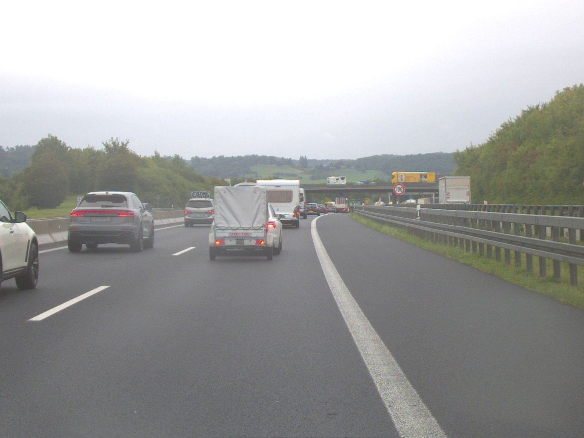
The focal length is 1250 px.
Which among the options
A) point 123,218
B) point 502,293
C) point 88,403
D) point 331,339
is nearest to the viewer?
point 88,403

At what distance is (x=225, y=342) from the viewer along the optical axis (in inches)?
508

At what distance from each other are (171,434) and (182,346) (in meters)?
4.80

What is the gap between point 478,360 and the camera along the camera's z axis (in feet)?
38.4

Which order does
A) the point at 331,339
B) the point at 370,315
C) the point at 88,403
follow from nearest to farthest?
the point at 88,403, the point at 331,339, the point at 370,315

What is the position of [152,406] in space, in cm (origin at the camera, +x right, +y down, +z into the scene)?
(-102, 136, 914)

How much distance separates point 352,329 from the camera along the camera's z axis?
47.2 feet

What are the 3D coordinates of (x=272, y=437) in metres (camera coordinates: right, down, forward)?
(-0.12, 1.39, 7.99)

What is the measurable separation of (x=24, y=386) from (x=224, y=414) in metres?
2.09

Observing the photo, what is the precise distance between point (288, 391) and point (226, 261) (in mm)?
19577

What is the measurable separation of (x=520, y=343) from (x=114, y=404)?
18.4 ft

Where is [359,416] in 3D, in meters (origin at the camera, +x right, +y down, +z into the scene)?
(0.47, 1.37, 8.73)

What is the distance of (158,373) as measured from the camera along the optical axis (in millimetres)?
10787

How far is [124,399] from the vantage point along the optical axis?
9.39 meters

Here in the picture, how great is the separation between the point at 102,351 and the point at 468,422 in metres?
4.88

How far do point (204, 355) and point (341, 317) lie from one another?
4367 mm

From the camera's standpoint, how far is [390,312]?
16593 mm

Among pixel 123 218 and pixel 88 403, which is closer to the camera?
pixel 88 403

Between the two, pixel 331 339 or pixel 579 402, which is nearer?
pixel 579 402

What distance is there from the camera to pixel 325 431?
8.15m

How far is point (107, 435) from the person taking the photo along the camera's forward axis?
8.04 metres

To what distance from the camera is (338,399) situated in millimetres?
9535

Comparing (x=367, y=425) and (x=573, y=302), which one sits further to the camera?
(x=573, y=302)
